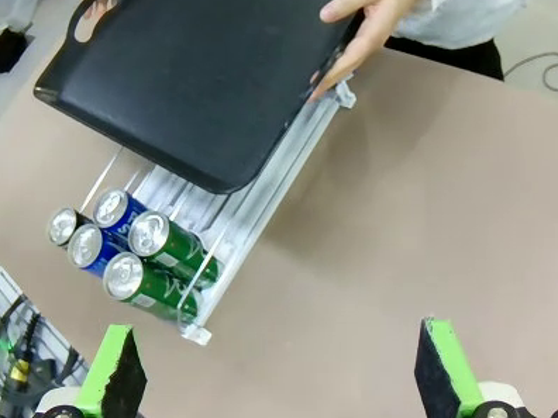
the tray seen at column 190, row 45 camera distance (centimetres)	58.0
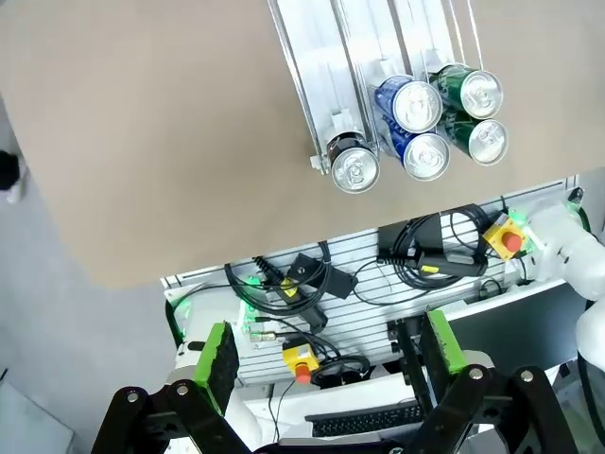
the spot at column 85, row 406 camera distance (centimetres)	246.0
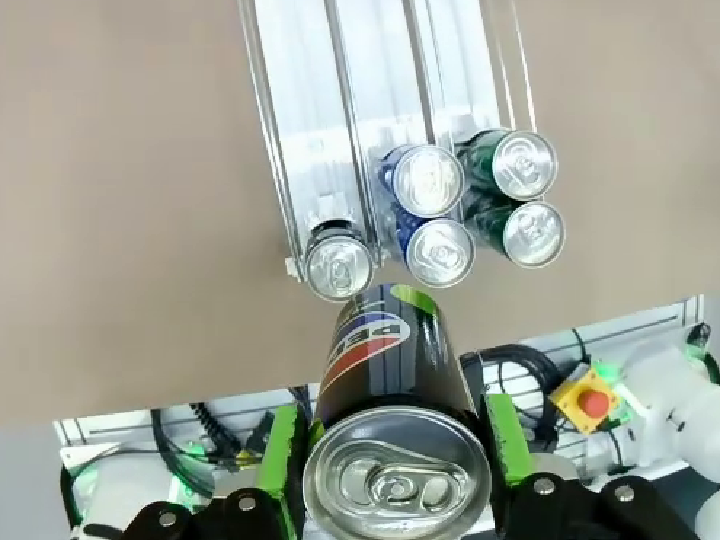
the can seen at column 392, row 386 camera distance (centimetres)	13.7
